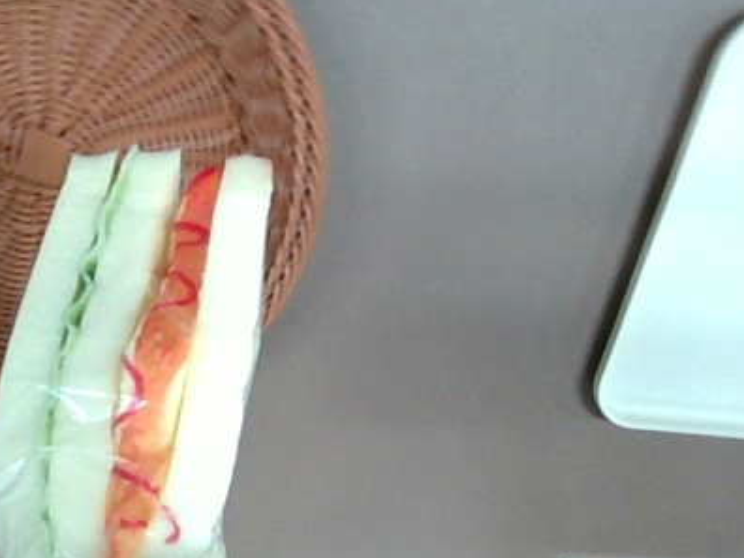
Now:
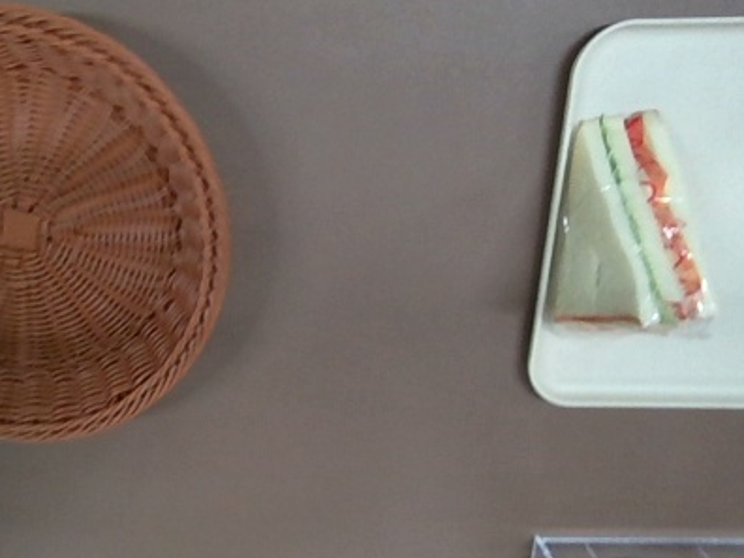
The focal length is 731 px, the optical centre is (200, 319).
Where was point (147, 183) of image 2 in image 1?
[215, 119]
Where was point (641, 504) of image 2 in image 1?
[669, 532]
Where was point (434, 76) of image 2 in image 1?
[565, 38]
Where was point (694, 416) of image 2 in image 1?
[740, 445]
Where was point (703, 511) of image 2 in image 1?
[725, 543]
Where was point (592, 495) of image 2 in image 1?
[624, 520]
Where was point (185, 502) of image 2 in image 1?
hidden
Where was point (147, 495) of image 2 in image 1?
hidden
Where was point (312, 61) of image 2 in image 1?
out of view
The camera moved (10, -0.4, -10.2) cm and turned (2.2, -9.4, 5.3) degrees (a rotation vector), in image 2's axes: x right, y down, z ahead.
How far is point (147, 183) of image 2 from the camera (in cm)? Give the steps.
Same point in image 1: (215, 119)
Lens distortion: small
Corrected for the turn = (215, 119) rotated by (-2.2, 9.4, -5.3) degrees = (318, 140)
Disparity in x = 318 - 147 = 171 px
Pixels from centre = 318 - 200 = 118 px
Depth = (focal length · move right - pixels from centre · move ahead) / disparity = (731 · 10 - 118 · (-10.2)) / 171 = (7310 - (-1203.6)) / 171 = 8513.6 / 171 = 49.8 cm
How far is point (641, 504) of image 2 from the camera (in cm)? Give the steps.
Same point in image 1: (669, 532)
Lens distortion: small
Corrected for the turn = (669, 532) rotated by (-2.2, 9.4, -5.3) degrees = (891, 537)
Disparity in x = 891 - 641 = 250 px
Pixels from centre = 891 - 200 = 691 px
Depth = (focal length · move right - pixels from centre · move ahead) / disparity = (731 · 10 - 691 · (-10.2)) / 250 = (7310 - (-7048.2)) / 250 = 14358.2 / 250 = 57.4 cm
